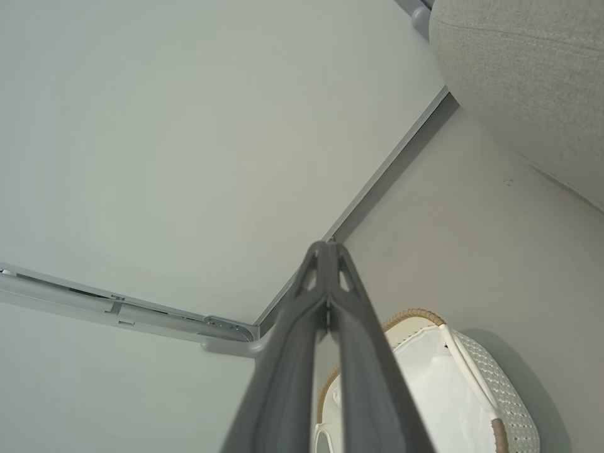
Between the surface at (105, 21) and the surface at (431, 121), the one closer to the camera is the surface at (105, 21).
Measured from the camera, the surface at (132, 323) is 82.9 centimetres away.
The front-to-back separation from the surface at (61, 95) back to the surface at (226, 350) is 30.6 centimetres.
The range from the camera to the surface at (155, 166) is 71.6 centimetres.
Along the camera's viewing axis, the surface at (200, 210) is 79.6 centimetres out.
